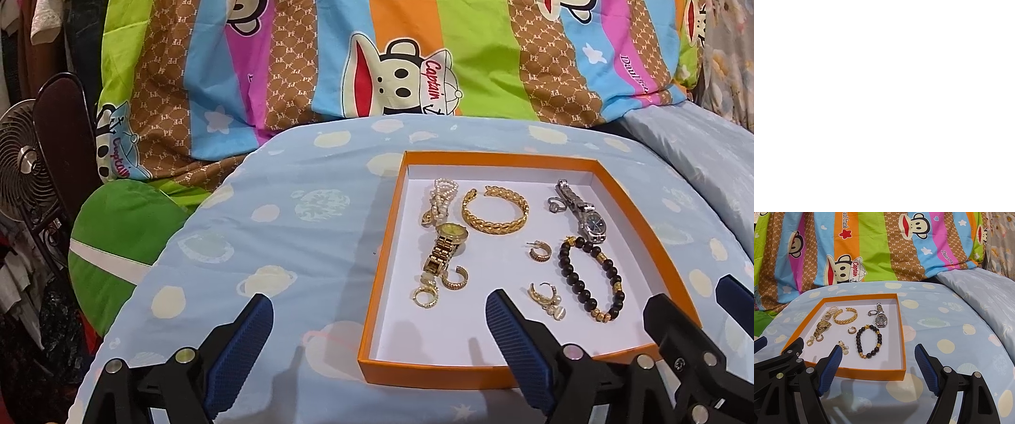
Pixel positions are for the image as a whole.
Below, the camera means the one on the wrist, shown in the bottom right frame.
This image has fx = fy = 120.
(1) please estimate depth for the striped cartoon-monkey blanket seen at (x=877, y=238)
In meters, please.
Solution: Around 0.490 m.
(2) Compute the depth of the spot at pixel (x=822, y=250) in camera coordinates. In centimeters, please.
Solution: It's 45.5 cm away.
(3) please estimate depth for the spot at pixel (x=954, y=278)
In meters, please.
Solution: Around 0.388 m.
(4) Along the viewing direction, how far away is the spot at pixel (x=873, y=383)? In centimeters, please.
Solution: I'd estimate 14.0 cm.
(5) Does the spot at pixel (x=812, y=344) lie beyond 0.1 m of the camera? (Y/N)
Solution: Y.
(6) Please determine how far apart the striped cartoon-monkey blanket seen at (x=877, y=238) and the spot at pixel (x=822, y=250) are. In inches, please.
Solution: 11.4 in
